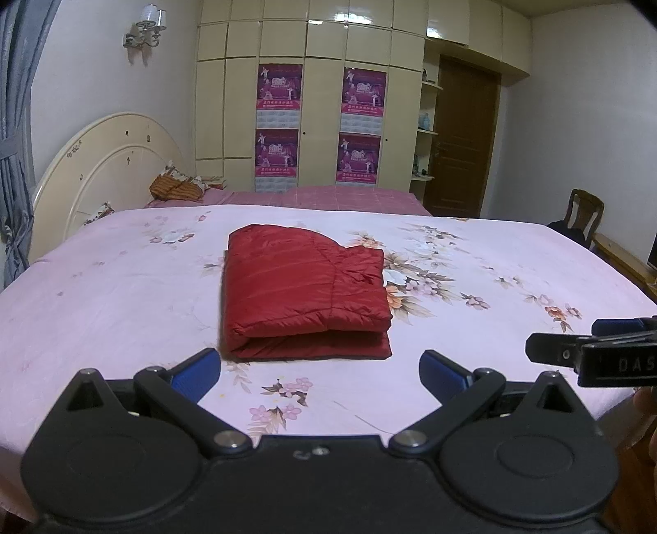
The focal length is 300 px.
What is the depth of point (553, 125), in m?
1.937
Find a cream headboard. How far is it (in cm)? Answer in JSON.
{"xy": [113, 162], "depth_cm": 119.2}
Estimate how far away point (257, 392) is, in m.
0.311
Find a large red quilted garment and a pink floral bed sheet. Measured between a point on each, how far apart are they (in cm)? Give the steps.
Large red quilted garment: at (299, 295), depth ≈ 37.4 cm
Pink floral bed sheet: at (126, 297), depth ≈ 43.0 cm
Offset in the image plane ≈ 30.6 cm
Depth offset = 43.0 − 37.4 = 5.6 cm
Total distance = √(offset in the image plane² + depth offset²) = √(30.6² + 5.6²) = 31.1 cm
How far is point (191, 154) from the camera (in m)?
2.397
